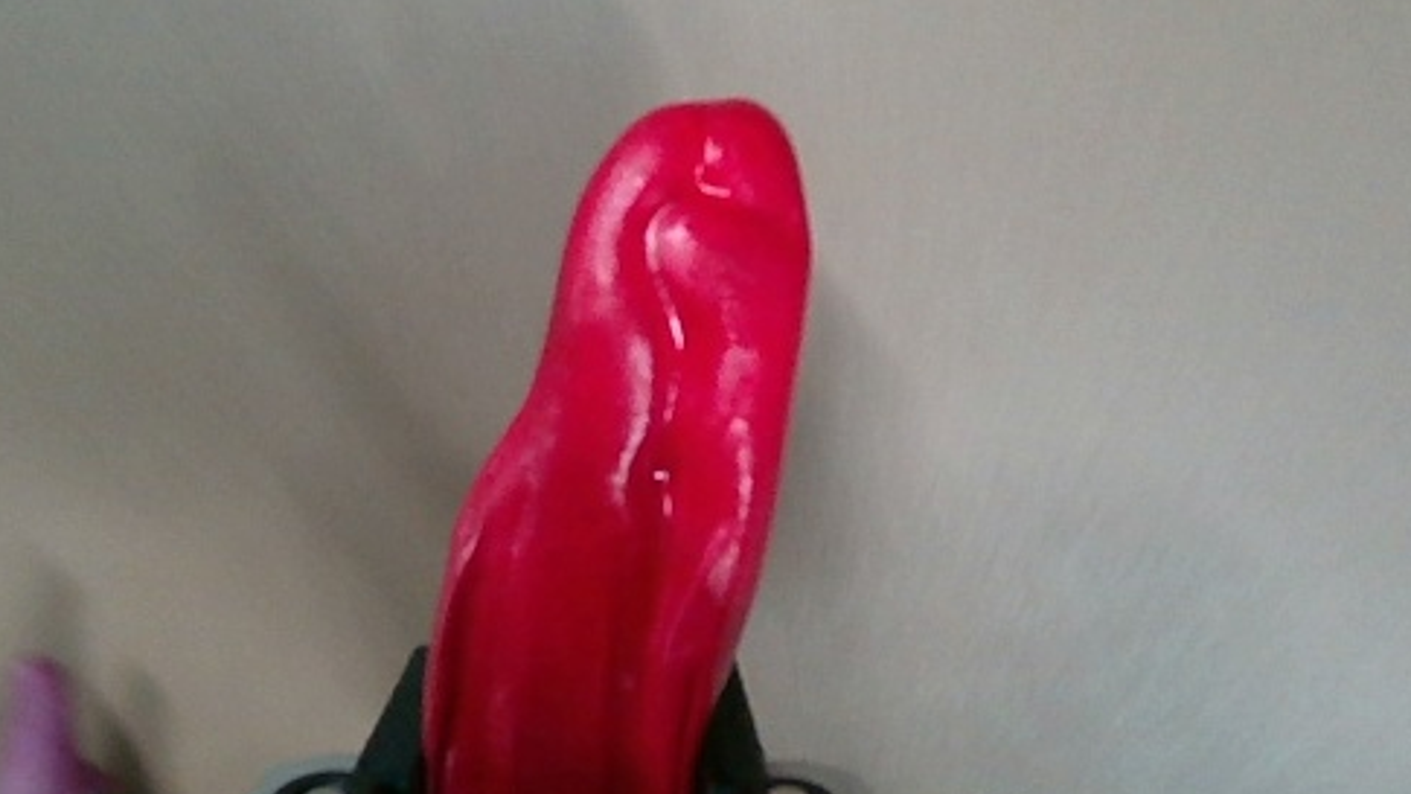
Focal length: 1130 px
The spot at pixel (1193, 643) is 0.0 inches above the work surface.
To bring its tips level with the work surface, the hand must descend 1.0 inches.
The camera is 7.1 inches above the work surface.
